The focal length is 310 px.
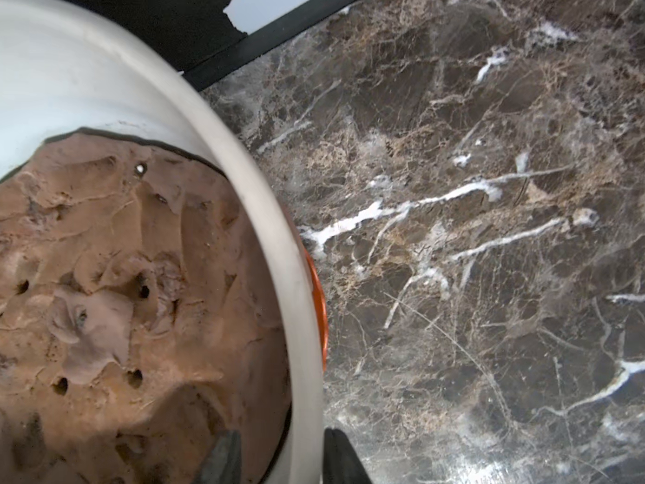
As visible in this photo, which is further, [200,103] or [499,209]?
[499,209]

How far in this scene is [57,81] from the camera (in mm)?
108

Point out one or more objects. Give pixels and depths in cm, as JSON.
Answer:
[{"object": "lumpy brown soil", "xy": [101, 314], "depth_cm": 12.6}]

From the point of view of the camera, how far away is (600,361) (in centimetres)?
24.8

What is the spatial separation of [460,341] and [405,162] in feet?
0.429

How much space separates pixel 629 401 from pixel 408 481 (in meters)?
0.163

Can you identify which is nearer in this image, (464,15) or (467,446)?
(467,446)

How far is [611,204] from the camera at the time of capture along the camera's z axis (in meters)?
0.259

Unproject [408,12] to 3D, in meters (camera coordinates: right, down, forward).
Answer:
(0.064, -0.165, 0.266)

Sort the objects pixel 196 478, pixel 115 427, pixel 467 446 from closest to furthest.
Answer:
pixel 196 478 < pixel 115 427 < pixel 467 446

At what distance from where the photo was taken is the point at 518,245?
253 mm

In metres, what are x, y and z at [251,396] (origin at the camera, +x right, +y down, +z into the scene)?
(-0.030, 0.060, 0.122)

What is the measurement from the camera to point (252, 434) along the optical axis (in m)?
0.121

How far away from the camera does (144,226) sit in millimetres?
137

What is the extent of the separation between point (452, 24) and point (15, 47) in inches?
11.00

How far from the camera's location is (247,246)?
0.130 meters

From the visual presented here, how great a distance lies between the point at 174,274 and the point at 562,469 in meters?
0.293

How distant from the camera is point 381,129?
257mm
